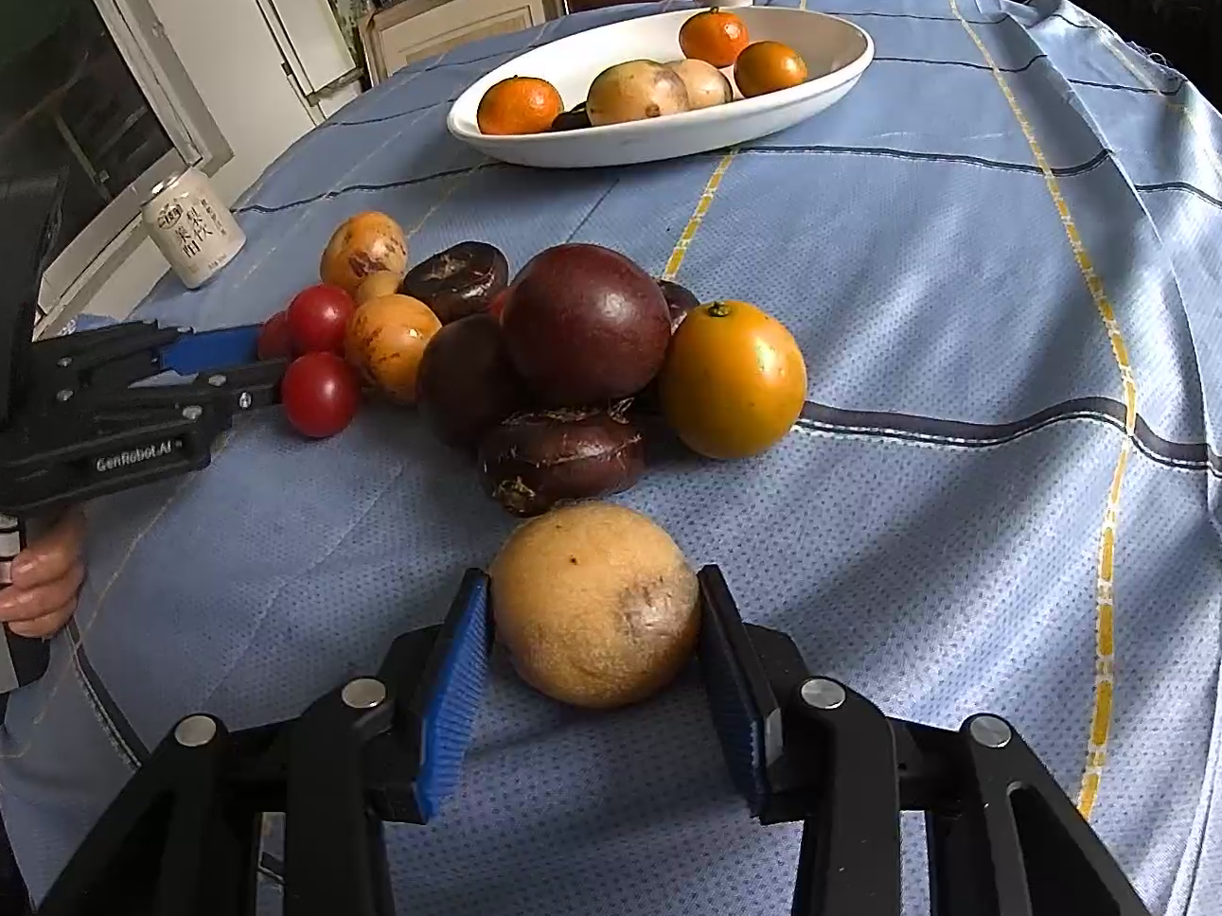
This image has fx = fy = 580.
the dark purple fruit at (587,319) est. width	4 centimeters.
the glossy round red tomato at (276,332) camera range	21 centimeters.
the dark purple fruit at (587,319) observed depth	12 centimeters.
